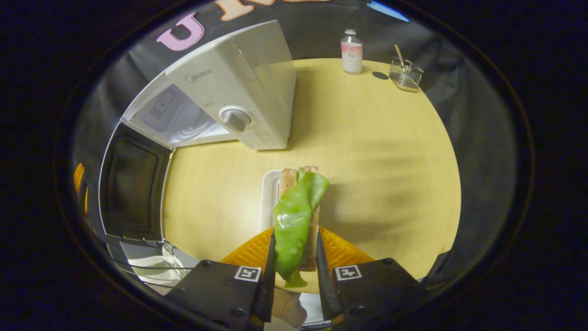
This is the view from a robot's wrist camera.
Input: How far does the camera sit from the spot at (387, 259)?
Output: Maybe 6.2 centimeters.
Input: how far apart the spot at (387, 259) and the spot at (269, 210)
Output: I'd say 20.6 centimeters.
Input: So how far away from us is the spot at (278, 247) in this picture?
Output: It's about 9.9 centimeters away.
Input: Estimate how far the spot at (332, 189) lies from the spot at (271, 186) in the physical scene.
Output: approx 10.6 centimeters
